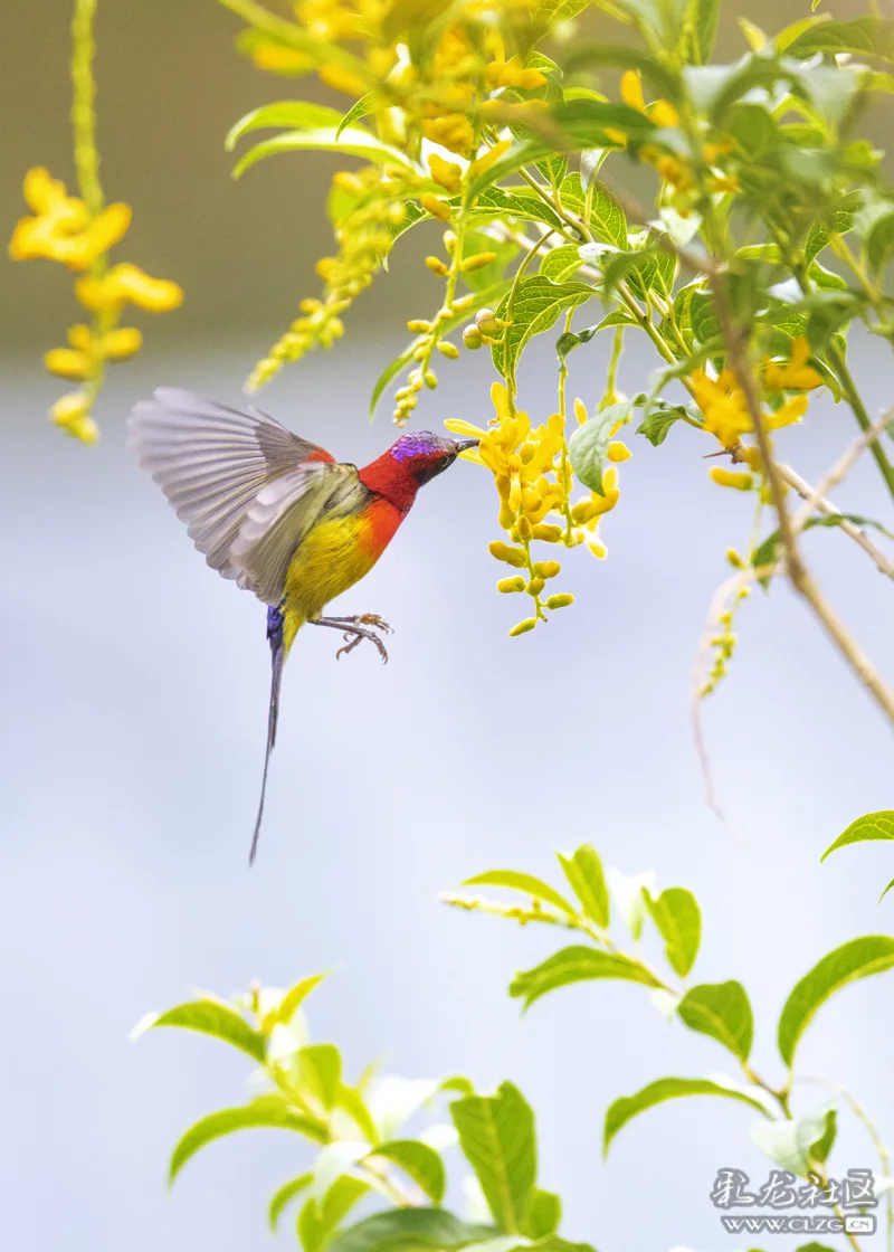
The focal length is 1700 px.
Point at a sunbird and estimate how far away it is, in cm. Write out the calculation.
Position in the image: (282, 514)
Edges: (158, 391), (387, 657)
Span in the image = sqrt((387 - 158)**2 + (657 - 391)**2) = 351 px
True span ~ 8.5 cm
Distance = focal length * true span / span in the image = 1700 * 8.5 / 351 = 41.2 cm
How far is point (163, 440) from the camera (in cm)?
40.0
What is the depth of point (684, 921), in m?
0.362
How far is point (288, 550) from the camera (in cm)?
41.6
